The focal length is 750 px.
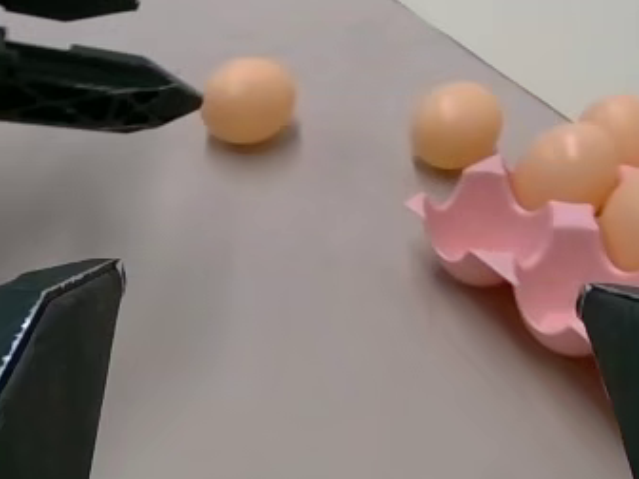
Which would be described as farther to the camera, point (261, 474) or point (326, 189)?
point (326, 189)

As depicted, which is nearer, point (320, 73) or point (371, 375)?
point (371, 375)

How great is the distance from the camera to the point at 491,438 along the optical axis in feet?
0.825

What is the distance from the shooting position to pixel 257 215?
0.327m

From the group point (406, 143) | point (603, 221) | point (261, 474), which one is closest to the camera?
point (261, 474)

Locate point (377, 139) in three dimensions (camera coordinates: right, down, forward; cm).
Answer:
(2.9, -4.9, 37.5)

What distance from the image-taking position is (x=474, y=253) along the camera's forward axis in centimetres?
27.4

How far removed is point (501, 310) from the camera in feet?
0.967

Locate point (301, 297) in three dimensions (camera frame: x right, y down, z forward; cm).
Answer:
(-0.7, 2.2, 29.2)

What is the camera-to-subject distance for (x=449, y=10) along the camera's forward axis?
1.599 ft

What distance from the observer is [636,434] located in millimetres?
91

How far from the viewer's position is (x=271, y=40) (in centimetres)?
43.9

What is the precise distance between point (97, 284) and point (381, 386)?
0.609ft

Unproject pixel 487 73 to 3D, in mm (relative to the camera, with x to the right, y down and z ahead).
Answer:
(95, -94, 430)

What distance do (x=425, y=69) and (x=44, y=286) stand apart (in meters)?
0.377

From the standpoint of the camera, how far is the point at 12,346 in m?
0.067

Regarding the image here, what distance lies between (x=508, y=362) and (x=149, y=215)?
158mm

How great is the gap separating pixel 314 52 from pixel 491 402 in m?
0.245

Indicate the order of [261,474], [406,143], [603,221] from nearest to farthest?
[261,474]
[603,221]
[406,143]

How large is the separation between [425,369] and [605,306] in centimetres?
17.5

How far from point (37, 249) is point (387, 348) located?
14.2cm

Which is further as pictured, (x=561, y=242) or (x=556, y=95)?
(x=556, y=95)

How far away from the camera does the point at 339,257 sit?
1.019 feet
